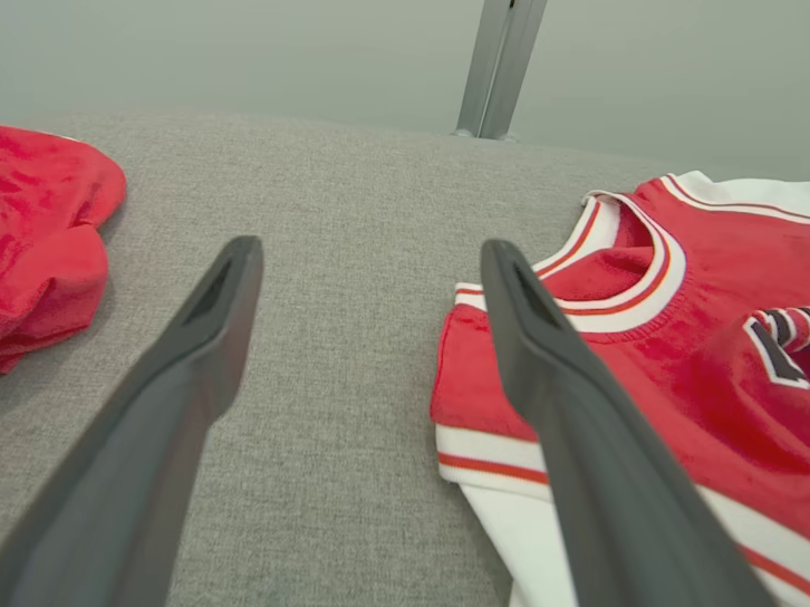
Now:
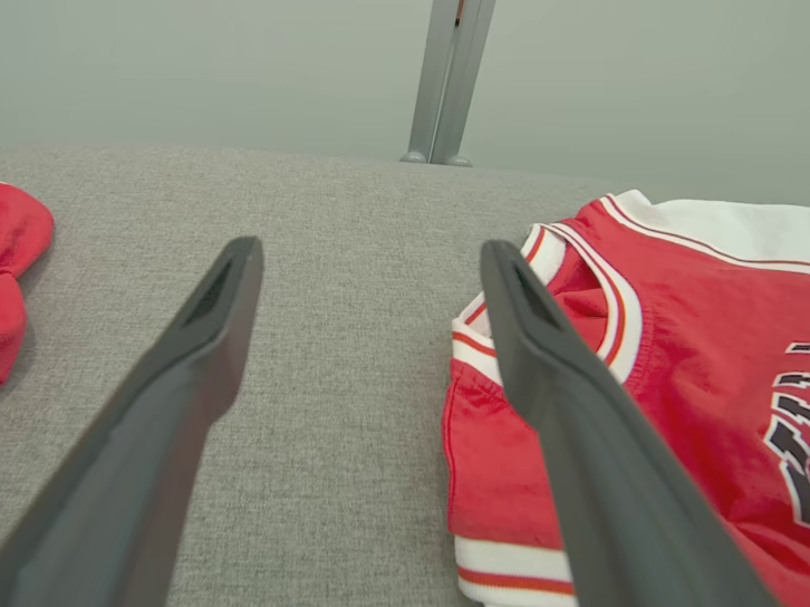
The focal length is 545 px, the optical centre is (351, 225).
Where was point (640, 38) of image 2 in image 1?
[706, 17]
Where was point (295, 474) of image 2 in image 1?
[368, 427]
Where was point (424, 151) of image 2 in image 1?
[474, 124]
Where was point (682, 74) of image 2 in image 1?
[747, 55]
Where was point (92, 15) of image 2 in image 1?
out of view
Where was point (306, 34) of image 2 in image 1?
[359, 6]
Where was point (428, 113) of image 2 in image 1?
[480, 90]
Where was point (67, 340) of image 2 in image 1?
[143, 291]
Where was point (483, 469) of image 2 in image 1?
hidden
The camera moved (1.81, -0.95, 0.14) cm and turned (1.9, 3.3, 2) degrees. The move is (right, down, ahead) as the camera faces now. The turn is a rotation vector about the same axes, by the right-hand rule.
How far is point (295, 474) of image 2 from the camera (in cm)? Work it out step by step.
In image 1: (368, 427)
Lens distortion: small
Without the rotation = (368, 427) rotated by (-1.9, -3.3, -2) degrees = (344, 448)
Shift in x = 344 − 295 = 49 px
Pixels from centre = 344 − 351 = -7 px
Depth = (focal length × move right − pixels from centre × move ahead) / shift = (545 × 1.81 − (-7) × 0.14) / 49 = (986.45 − (-0.98)) / 49 = 987.43 / 49 = 20.2 cm
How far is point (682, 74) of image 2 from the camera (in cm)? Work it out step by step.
In image 1: (747, 55)
Lens distortion: too large to triangulate
Depth by eye ≈ 70.9 cm
